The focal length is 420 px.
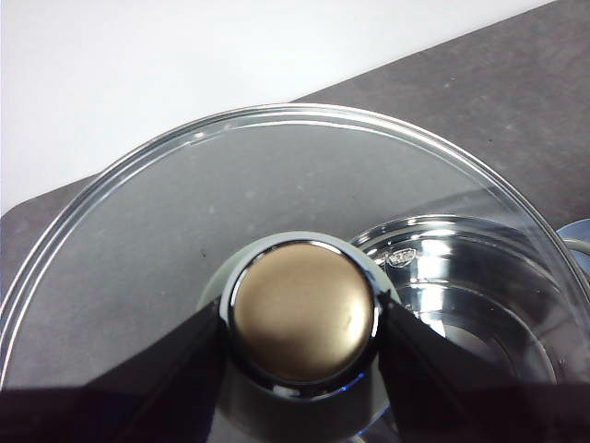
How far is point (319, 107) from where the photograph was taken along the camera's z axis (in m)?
0.193

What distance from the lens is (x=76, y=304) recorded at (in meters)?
0.597

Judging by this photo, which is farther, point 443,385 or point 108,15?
point 108,15

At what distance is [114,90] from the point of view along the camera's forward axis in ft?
2.275

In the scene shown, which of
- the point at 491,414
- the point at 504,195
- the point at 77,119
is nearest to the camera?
the point at 491,414

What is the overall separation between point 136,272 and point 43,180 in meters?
0.323

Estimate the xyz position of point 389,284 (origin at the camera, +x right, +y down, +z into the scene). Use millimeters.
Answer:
(26, 18, 122)

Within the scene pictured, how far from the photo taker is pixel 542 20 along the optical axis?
2.721ft

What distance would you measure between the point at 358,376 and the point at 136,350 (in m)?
0.501

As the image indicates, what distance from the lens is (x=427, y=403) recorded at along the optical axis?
0.088 meters

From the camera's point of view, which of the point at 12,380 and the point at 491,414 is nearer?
the point at 491,414

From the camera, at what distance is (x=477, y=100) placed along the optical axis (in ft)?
2.336

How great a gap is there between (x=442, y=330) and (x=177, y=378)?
15.1 cm

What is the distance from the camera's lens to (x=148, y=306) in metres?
0.567

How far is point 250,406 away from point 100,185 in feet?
0.381

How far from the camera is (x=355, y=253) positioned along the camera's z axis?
11.8 cm

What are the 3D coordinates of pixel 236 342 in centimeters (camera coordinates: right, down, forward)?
(-1.7, 3.1, 10.6)
